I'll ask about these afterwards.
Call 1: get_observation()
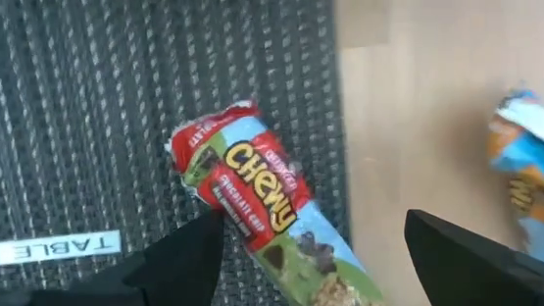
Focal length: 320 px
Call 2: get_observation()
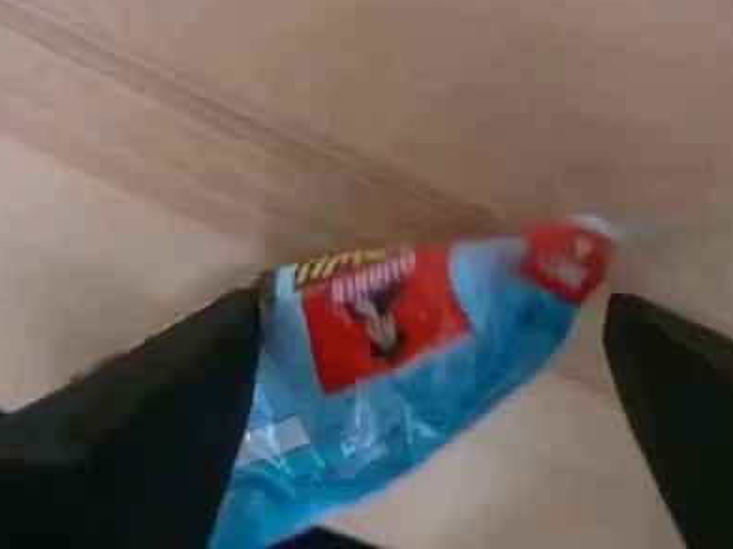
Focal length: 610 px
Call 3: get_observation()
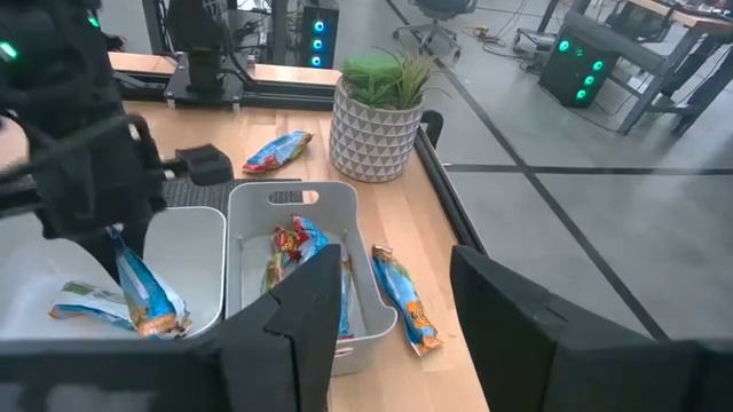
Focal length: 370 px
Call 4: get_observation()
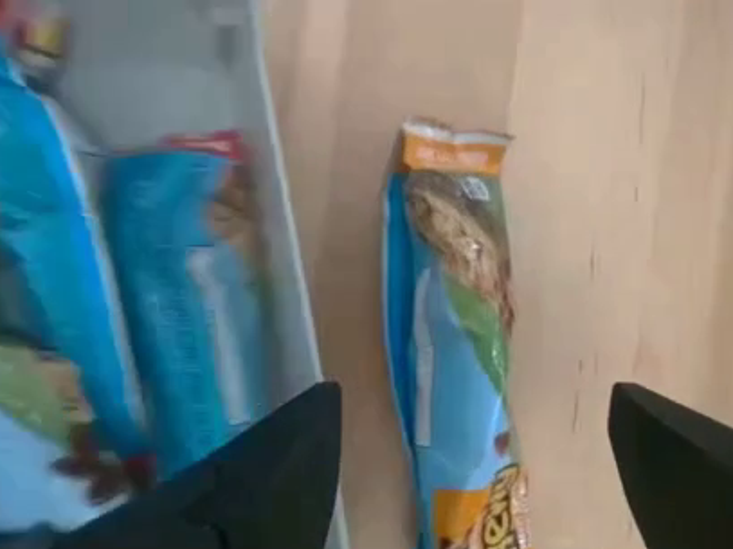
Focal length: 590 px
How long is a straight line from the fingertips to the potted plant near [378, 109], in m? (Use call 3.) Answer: Roughly 0.406 meters.
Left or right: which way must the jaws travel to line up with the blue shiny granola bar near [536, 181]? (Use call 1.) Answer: That's right.
